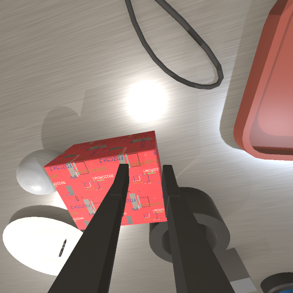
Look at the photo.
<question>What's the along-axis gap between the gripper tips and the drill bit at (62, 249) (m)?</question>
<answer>0.065 m</answer>
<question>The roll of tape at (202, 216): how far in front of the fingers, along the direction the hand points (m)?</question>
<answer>0.024 m</answer>
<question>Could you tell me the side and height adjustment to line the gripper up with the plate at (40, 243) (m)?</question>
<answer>left 0.211 m, then down 0.225 m</answer>
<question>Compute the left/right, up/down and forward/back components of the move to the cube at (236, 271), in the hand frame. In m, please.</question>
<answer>right 0.154 m, then down 0.226 m, then forward 0.028 m</answer>
